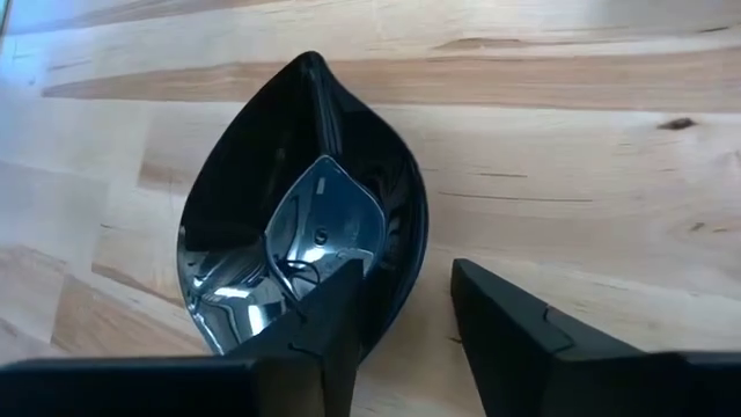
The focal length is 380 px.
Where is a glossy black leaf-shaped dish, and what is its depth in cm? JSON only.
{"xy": [307, 200], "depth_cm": 13.2}
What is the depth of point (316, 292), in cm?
8.2
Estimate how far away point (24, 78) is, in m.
0.246
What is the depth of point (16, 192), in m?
0.232
